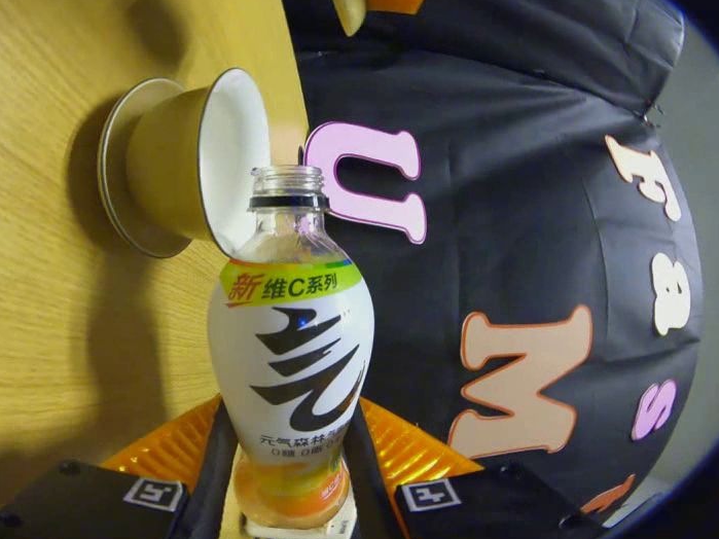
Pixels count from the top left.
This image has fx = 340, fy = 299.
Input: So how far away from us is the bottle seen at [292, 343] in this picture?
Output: ~91 mm
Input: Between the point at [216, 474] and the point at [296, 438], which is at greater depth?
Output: The point at [296, 438]
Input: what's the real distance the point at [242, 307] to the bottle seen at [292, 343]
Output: ~19 mm
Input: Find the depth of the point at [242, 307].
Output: ~91 mm
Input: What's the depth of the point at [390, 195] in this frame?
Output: ~700 mm
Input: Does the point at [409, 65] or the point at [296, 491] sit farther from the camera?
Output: The point at [409, 65]
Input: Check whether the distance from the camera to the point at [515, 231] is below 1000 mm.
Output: Yes
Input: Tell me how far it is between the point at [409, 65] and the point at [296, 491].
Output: ~863 mm
